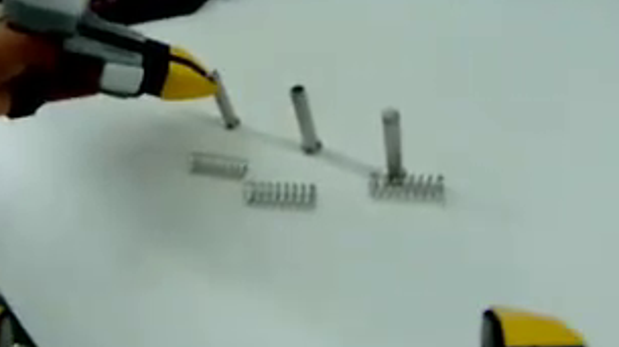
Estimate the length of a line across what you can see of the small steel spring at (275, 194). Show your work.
True size ≈ 5.3 cm
Edge pixels: (244, 194), (315, 194)
Apparent size = 315 − 244 = 71 px
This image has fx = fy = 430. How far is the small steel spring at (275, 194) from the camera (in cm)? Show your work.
Distance = focal length × true size ÷ apparent size = 430 × 5.3 ÷ 71 = 32.1 cm
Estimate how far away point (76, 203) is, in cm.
36.3
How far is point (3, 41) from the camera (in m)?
0.271
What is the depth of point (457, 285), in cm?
21.0
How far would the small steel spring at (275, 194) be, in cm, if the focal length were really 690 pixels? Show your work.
Distance = focal length × true size ÷ apparent size = 690 × 5.3 ÷ 71 = 51.5 cm
